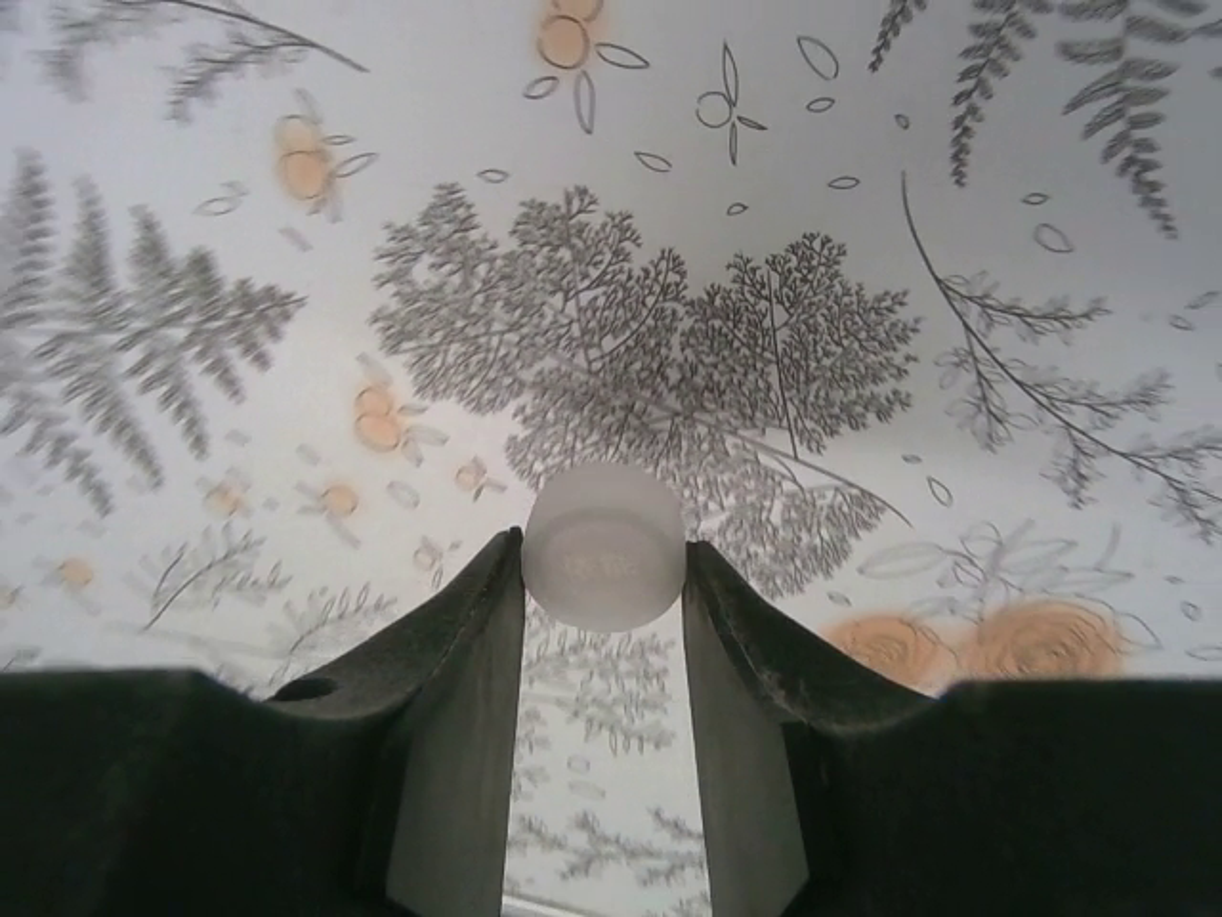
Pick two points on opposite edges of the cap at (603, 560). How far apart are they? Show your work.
Real size ~ 3.4 cm
Edge pixels: (603, 463), (603, 633)
Size in pixels = 633 - 463 = 170 px
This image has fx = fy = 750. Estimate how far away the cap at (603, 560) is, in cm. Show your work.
Distance = focal length * real size / size in pixels = 750 * 3.4 / 170 = 15.0 cm
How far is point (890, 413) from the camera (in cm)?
16.9
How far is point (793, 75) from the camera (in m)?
0.142
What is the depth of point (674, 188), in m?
0.153
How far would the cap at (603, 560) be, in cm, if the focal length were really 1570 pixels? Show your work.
Distance = focal length * real size / size in pixels = 1570 * 3.4 / 170 = 31.4 cm
